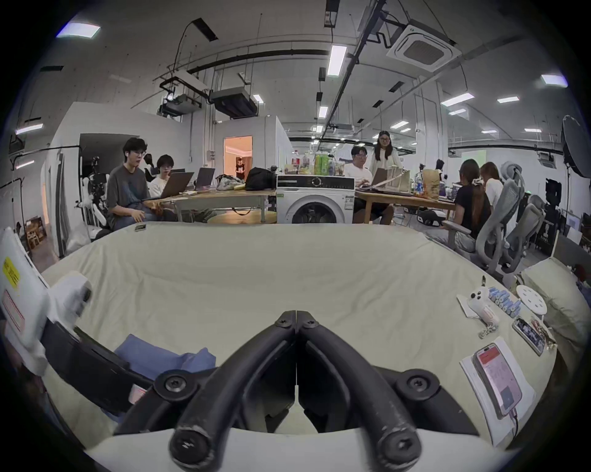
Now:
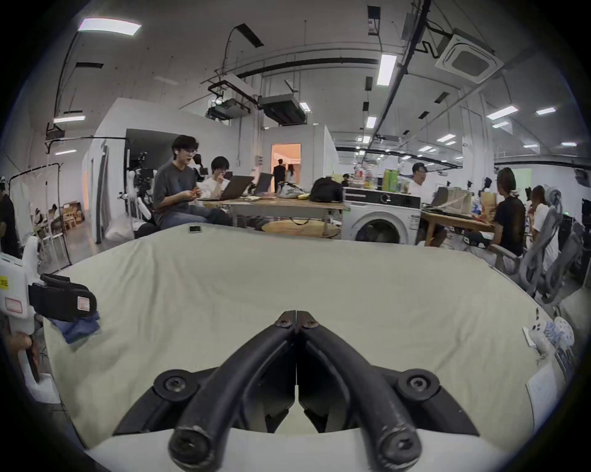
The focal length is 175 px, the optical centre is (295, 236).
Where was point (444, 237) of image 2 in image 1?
[391, 216]
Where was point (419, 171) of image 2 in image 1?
[359, 155]
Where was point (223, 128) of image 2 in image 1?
[175, 125]
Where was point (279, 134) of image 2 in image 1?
[230, 127]
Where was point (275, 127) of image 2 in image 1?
[227, 121]
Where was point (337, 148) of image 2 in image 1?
[291, 139]
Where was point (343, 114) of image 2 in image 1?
[296, 105]
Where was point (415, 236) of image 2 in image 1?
[351, 216]
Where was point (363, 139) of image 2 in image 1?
[316, 128]
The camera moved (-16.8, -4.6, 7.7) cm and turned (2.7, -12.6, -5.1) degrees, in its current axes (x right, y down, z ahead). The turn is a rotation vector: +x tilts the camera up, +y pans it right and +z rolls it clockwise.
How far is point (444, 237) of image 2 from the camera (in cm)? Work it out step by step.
Same point in image 1: (391, 216)
Lens distortion: too large to triangulate
Depth by eye ≈ 156.8 cm
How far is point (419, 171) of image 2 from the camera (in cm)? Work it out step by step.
Same point in image 1: (359, 155)
Lens distortion: too large to triangulate
Depth by eye ≈ 159.0 cm
